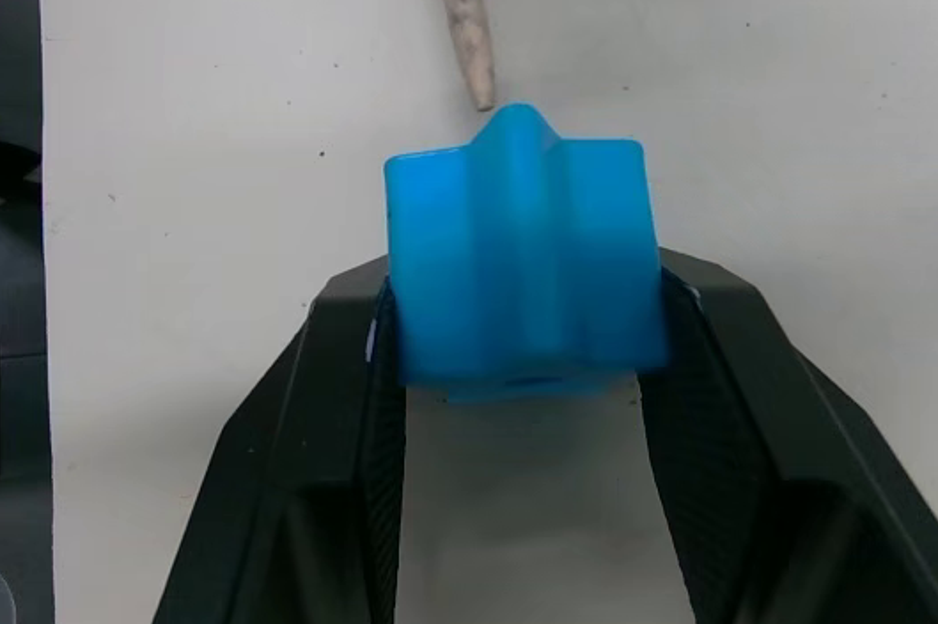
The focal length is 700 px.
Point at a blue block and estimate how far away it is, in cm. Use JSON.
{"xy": [525, 268], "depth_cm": 7.3}
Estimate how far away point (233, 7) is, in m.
0.116
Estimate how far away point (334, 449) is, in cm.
6.1
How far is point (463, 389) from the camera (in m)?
0.082
